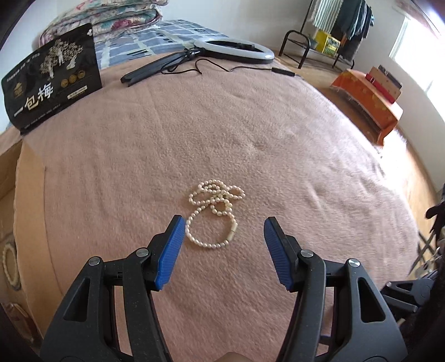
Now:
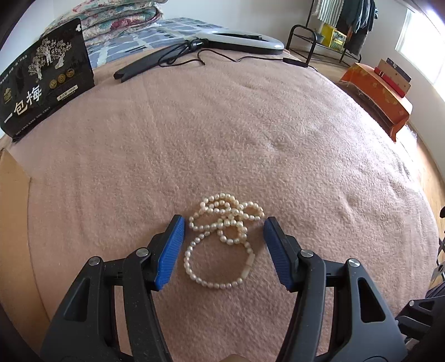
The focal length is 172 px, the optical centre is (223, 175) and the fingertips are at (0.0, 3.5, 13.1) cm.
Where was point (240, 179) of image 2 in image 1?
[227, 170]
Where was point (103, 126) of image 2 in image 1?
[115, 125]
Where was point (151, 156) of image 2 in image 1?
[159, 151]
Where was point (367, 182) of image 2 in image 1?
[336, 178]
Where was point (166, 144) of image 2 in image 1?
[171, 142]
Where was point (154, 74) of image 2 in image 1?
[157, 81]
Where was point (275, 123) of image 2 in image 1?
[257, 128]
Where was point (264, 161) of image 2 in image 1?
[246, 157]
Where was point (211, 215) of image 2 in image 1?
[205, 194]
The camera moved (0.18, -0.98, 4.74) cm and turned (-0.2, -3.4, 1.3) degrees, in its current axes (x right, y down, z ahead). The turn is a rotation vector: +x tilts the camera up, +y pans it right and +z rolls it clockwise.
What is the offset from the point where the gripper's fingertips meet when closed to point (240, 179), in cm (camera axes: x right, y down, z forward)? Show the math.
Match in image 1: (227, 170)
Lens distortion: small
Corrected for the turn = (227, 170) rotated by (0.2, 3.4, -1.3) degrees = (237, 169)
Disparity in y = 169 - 179 = -10 px
Pixels from centre = 169 - 175 = -6 px
Depth = (focal length * move down - pixels from centre * move ahead) / disparity = (172 * (-0.98) - (-6) * 4.74) / (-10) = (-168.56 - (-28.44)) / (-10) = -140.12 / (-10) = 14.0 cm
Right of the camera = (x - centre x) * depth / focal length = (240 - 223) * 14.0 / 172 = 1.4 cm
Down from the camera = (y - centre y) * depth / focal length = (179 - 175) * 14.0 / 172 = 0.3 cm
From the fingertips = (right, down, depth) - fingertips = (1.4, 0.3, 14.0) - (0.0, 3.5, 13.1) = (1.4, -3.2, 0.9) cm
Between the fingers? no
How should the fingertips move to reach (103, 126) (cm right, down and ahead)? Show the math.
Match in image 1: (115, 125)
Lens distortion: too large to triangulate
Depth ≈ 15.9 cm
Right of the camera ≈ -14.1 cm
Down from the camera ≈ -5.8 cm
From the fingertips = (right, down, depth) - fingertips = (-14.1, -5.8, 15.9) - (0.0, 3.5, 13.1) = (-14.1, -9.3, 2.8) cm
Between the fingers? no
